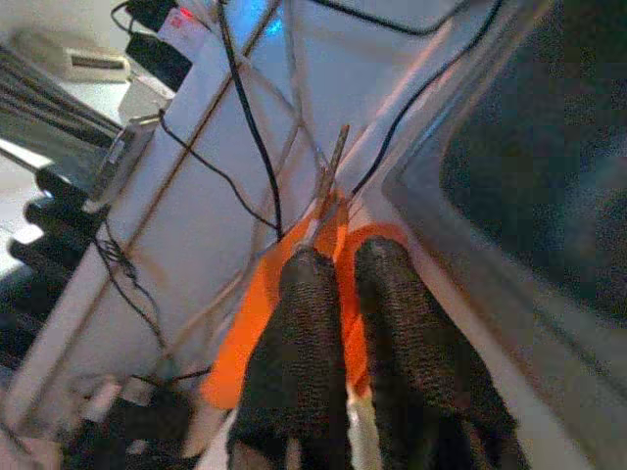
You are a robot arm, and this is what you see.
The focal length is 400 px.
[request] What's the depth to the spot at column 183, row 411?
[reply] 20.8 in
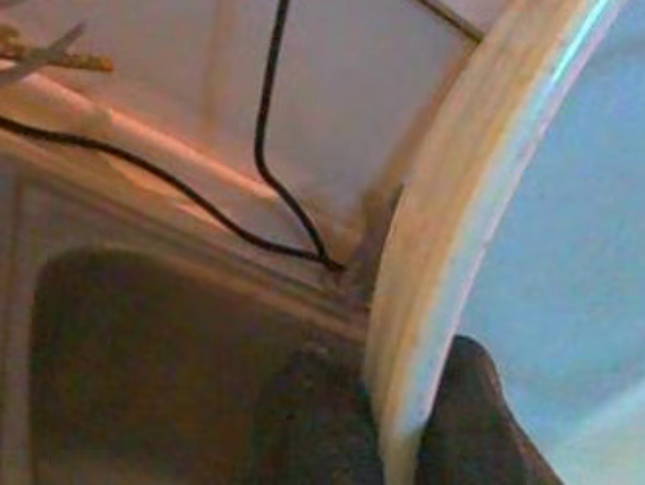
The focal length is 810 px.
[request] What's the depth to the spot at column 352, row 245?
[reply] 23.1 in
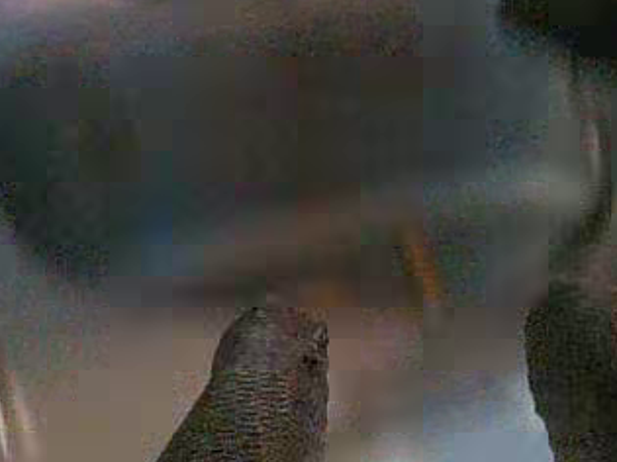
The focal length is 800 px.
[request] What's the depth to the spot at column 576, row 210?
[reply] 23.1 in
